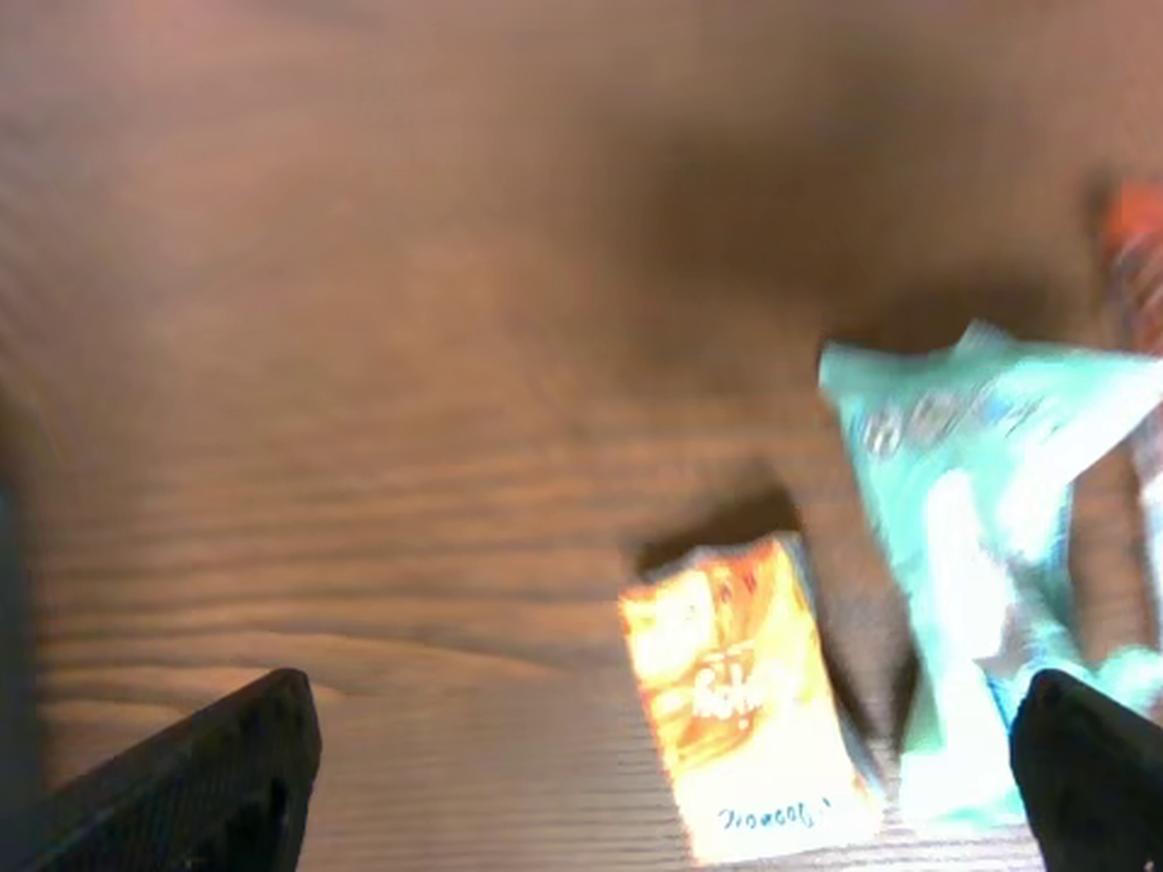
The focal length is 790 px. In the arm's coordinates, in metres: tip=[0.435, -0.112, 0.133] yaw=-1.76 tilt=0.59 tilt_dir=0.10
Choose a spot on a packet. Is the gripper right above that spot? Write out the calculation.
Packet: pixel (778, 790)
Going straight down, the gripper lands at: (738, 615)
Offset right in the picture ≈ 0.010 m
Offset up in the picture ≈ -0.042 m
Picture right, in the arm's axes = (cos(yaw), sin(yaw)) = (cos(-1.76), sin(-1.76)) = (-0.188, -0.982)
Picture up, in the arm's axes = (-sin(yaw), cos(yaw)) = (0.982, -0.188)
Move = offset right * picture right + offset up * picture up = 0.010 * (-0.188, -0.982) + (-0.042) * (0.982, -0.188) = (-0.043, -0.002) m
Target = tip + move = (0.435, -0.112) + (-0.043, -0.002) = (0.392, -0.114) m
Length of the move = sqrt((-0.043)^2 + (-0.002)^2) = 0.043 m
Lined up (within 0.02 m)? 0.043 >= 0.02, so no
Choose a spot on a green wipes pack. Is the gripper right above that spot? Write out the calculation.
Green wipes pack: pixel (977, 422)
Going straight down, the gripper lands at: (738, 615)
Offset right in the picture ≈ 0.056 m
Offset up in the picture ≈ 0.046 m
Picture right, in the arm's axes = (cos(yaw), sin(yaw)) = (cos(-1.76), sin(-1.76)) = (-0.188, -0.982)
Picture up, in the arm's axes = (-sin(yaw), cos(yaw)) = (0.982, -0.188)
Move = offset right * picture right + offset up * picture up = 0.056 * (-0.188, -0.982) + 0.046 * (0.982, -0.188) = (0.035, -0.064) m
Target = tip + move = (0.435, -0.112) + (0.035, -0.064) = (0.470, -0.176) m
Length of the move = sqrt(0.035^2 + (-0.064)^2) = 0.073 m
Lined up (within 0.02 m)? 0.073 >= 0.02, so no
